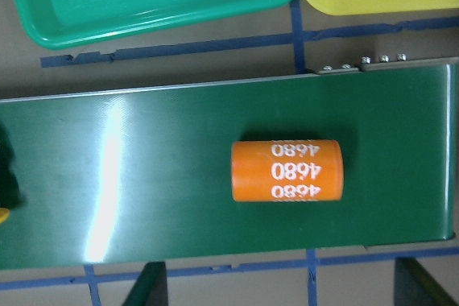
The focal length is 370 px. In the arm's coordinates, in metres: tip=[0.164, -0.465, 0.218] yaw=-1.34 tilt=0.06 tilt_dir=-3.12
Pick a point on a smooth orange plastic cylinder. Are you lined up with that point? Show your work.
Smooth orange plastic cylinder: at (270, 171)
Where the gripper would land: (268, 184)
Gap right in the image ≈ 0.002 m
Gap up in the image ≈ 0.011 m
Image right, in the arm's axes = (cos(yaw), sin(yaw)) = (cos(-1.34), sin(-1.34)) = (0.229, -0.973)
Image up, in the arm's axes = (-sin(yaw), cos(yaw)) = (0.973, 0.229)
Move = gap right × image right + gap up × image up = 0.002 × (0.229, -0.973) + 0.011 × (0.973, 0.229) = (0.011, 0.001) m
New position = tip + move = (0.164, -0.465) + (0.011, 0.001) = (0.175, -0.464) m
Distance to move = √(0.011² + 0.001²) = 0.011 m
Lined up (within 0.02 m)? 0.011 < 0.02, so yes
